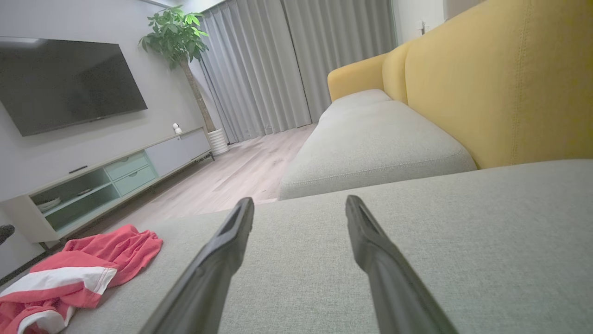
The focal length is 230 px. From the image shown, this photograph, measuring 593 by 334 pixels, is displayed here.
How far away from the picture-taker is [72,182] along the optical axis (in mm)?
1712

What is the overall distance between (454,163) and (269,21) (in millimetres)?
3724

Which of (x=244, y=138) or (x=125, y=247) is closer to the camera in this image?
(x=125, y=247)

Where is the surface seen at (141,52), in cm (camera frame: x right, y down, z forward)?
(-192.2, -164.9, 274.4)

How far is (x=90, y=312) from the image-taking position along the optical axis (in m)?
0.33

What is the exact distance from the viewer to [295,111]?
3.82 m

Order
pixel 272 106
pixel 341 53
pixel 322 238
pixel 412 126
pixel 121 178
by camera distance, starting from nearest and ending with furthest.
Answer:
pixel 322 238 → pixel 412 126 → pixel 121 178 → pixel 341 53 → pixel 272 106

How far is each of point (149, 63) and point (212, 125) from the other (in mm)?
1094

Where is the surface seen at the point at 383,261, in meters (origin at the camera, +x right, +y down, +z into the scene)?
(0.028, 0.024, 0.072)

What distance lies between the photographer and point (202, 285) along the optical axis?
66 millimetres

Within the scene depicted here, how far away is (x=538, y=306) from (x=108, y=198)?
8.319 ft

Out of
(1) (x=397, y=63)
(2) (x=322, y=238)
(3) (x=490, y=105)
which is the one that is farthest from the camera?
(1) (x=397, y=63)

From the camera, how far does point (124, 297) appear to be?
13.45 inches

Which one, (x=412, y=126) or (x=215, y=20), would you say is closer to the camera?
(x=412, y=126)

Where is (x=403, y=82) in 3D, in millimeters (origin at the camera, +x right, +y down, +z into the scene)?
(688, -668, 1461)

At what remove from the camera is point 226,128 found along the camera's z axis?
13.844 ft

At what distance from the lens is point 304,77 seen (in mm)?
3574

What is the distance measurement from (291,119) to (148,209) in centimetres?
259.9

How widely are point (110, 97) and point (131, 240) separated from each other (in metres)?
2.61

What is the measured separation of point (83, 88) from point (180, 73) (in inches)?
61.54

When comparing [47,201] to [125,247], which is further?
[47,201]

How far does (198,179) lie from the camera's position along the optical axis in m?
2.51

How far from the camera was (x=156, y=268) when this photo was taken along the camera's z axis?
38.6cm
